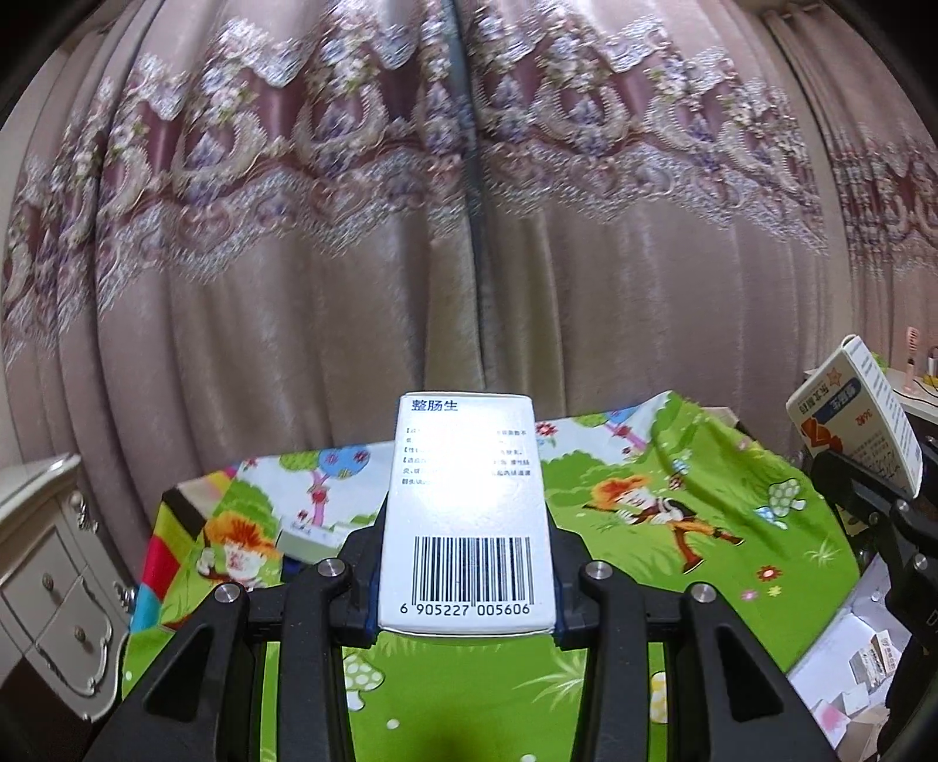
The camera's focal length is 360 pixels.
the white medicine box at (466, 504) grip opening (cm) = 3.9
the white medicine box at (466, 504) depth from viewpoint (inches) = 3.4
